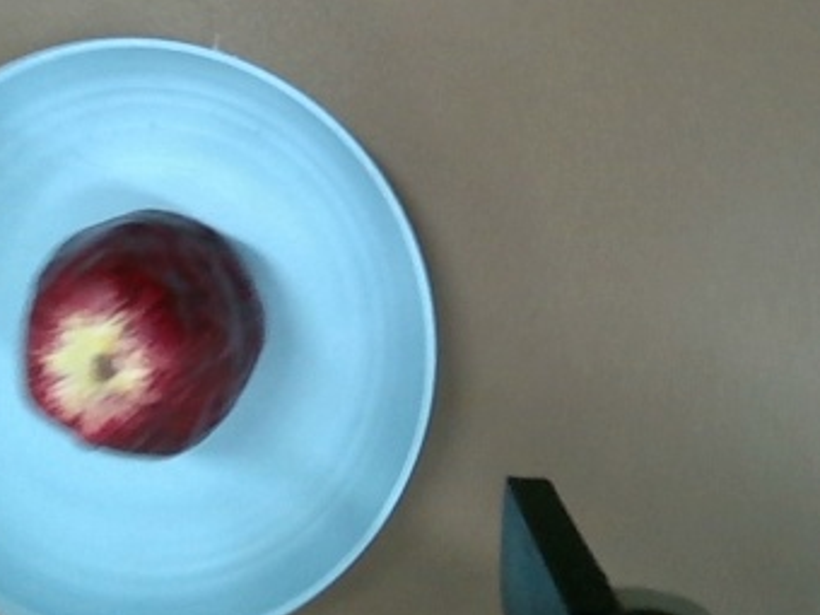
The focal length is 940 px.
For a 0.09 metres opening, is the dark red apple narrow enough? Yes
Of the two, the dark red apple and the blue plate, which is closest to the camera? The dark red apple
